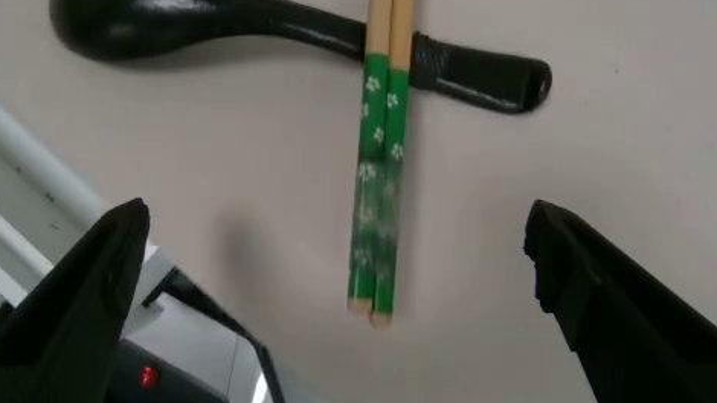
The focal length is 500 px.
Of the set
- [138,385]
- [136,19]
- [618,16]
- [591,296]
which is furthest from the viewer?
[138,385]

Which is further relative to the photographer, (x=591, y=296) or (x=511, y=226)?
(x=511, y=226)

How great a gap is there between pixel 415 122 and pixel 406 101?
0.036 feet

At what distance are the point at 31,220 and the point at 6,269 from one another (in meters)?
0.084

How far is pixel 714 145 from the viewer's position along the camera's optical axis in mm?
176

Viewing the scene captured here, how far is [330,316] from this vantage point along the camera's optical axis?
0.158 m

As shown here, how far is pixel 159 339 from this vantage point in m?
0.709

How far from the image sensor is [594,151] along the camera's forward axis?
171 mm

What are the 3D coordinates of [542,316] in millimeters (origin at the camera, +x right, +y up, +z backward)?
(58, -37, -166)

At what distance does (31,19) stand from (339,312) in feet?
0.453

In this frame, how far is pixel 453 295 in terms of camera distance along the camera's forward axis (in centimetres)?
16.3

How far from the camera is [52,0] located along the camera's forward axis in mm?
146

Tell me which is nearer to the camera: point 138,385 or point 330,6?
point 330,6

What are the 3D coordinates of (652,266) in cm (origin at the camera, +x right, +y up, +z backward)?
(9.4, -2.1, -17.1)

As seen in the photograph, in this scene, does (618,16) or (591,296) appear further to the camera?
(618,16)

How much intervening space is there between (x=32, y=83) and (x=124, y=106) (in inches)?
1.23

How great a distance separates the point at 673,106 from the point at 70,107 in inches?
7.69

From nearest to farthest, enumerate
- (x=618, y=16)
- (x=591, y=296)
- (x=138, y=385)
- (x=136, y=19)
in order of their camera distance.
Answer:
1. (x=591, y=296)
2. (x=136, y=19)
3. (x=618, y=16)
4. (x=138, y=385)

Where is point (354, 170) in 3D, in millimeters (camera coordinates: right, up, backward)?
(-2, 10, -161)

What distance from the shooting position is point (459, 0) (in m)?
0.169

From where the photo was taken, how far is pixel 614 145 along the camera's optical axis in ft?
0.564

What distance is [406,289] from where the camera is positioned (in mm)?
161

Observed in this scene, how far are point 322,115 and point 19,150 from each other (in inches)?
20.82
